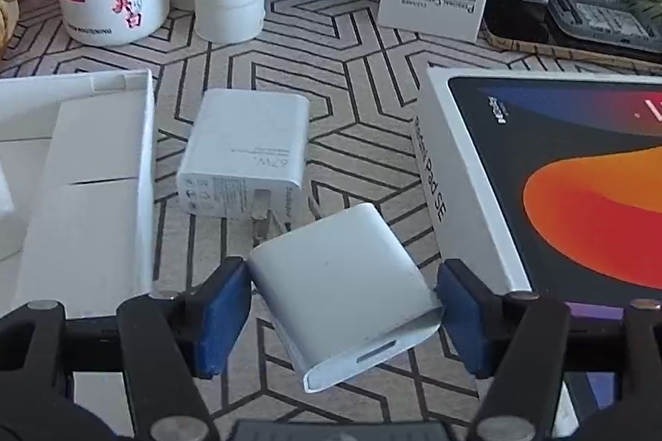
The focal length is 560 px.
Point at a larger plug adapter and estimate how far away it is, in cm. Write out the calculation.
Position in the image: (243, 157)
Edges: (184, 154), (306, 159)
Span in the image = √((306 - 184)² + (159 - 154)²) = 122 px
Real span ≈ 5.3 cm
Distance from the camera = focal length · real span / span in the image = 560 · 5.3 / 122 = 24.3 cm
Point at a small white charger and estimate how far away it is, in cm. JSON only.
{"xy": [341, 294], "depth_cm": 13.3}
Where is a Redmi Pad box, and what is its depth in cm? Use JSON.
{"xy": [652, 216], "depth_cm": 21.0}
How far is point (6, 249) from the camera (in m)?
0.204
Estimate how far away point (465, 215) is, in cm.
21.7
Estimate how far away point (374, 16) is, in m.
0.398
